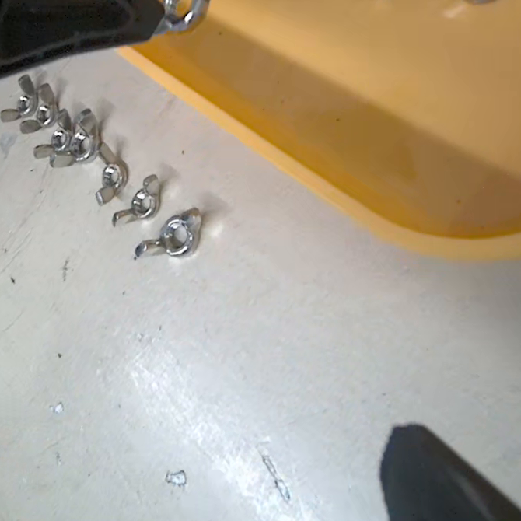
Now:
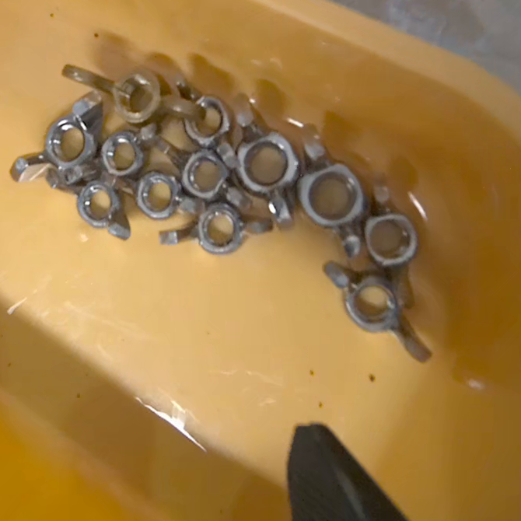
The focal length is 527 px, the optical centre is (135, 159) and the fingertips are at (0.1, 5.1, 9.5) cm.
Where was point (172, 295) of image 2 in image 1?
[434, 38]
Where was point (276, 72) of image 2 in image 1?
out of view
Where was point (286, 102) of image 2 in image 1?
out of view
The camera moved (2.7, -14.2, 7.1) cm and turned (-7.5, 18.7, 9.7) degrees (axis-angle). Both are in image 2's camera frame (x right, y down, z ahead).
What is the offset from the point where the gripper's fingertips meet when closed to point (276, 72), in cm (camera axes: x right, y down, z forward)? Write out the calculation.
In image 1: out of view, so can't triangulate
Estimated depth ≈ 16.2 cm
Right of the camera ≈ 4.3 cm
Down from the camera ≈ -2.5 cm
From the fingertips = (right, down, depth) − fingertips = (4.3, -2.5, 16.2) − (0.1, 5.1, 9.5) = (4.2, -7.6, 6.7) cm
Would the fingertips close on that exact spot? no
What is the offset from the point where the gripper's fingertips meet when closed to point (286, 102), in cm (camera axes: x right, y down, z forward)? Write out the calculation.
In image 1: out of view, so can't triangulate
Estimated depth ≈ 16.9 cm
Right of the camera = (x − centre x) × depth ÷ focal length = (286 − 135) × 16.9 ÷ 527 = 4.8 cm
Down from the camera = (y − centre y) × depth ÷ focal length = (102 − 159) × 16.9 ÷ 527 = -1.8 cm
From the fingertips = (right, down, depth) − fingertips = (4.8, -1.8, 16.9) − (0.1, 5.1, 9.5) = (4.7, -6.9, 7.4) cm
Would the fingertips close on that exact spot? no
